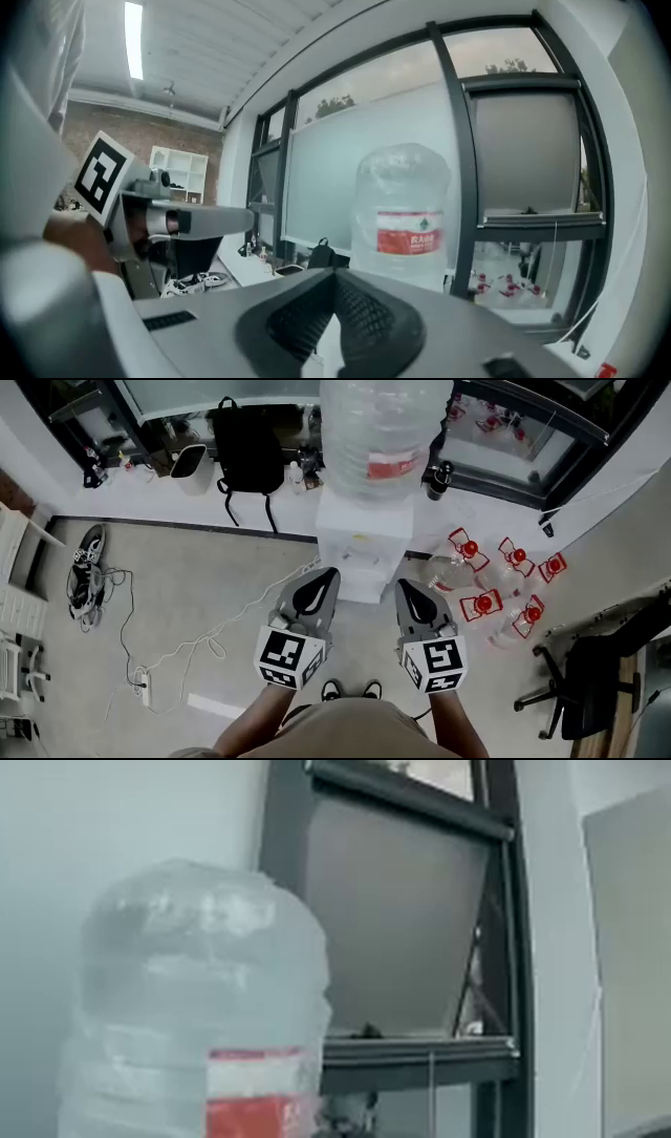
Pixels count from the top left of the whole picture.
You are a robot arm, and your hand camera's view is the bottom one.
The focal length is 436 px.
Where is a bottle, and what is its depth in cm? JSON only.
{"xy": [193, 1011], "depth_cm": 34.8}
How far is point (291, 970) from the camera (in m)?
0.41
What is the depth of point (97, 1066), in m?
0.33
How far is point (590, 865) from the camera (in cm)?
129.5
